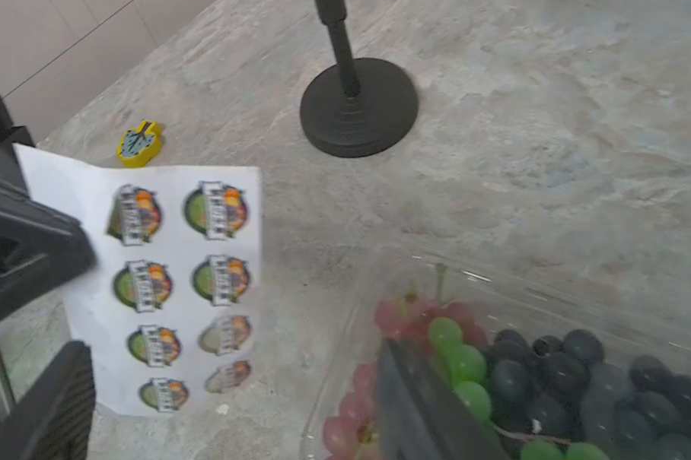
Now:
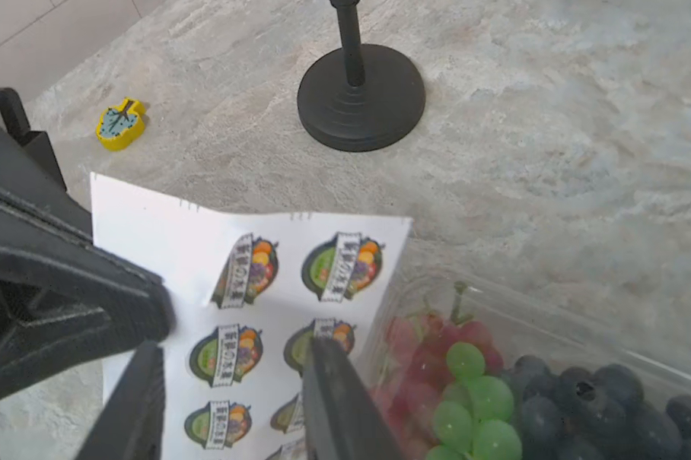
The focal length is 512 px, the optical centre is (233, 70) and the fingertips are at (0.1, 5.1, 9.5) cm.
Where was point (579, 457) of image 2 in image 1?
[543, 411]
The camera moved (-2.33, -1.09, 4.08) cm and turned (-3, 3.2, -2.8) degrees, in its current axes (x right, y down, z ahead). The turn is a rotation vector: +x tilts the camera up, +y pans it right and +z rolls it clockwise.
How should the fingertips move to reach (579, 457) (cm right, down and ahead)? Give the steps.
Match in image 1: (543, 411)
Lens distortion: small
With the camera's turn undone = (543, 411) rotated by (3, -3.2, 2.8) degrees = (481, 377)
Shift in x = 481 - 579 = -98 px
Pixels from centre = 481 - 233 = 248 px
Depth = (focal length * move right - pixels from centre * move ahead) / shift = (512 * (-2.33) - 248 * 4.08) / (-98) = (-1192.96 - 1011.84) / (-98) = -2204.8 / (-98) = 22.5 cm
Right of the camera ≈ 15.4 cm
Down from the camera ≈ 15.9 cm
Offset = (right, down, depth) - fingertips = (15.4, 15.9, 22.5) - (0.1, 5.1, 9.5) = (15.3, 10.8, 13.0) cm
If I closed now, would that point be between the fingertips? no
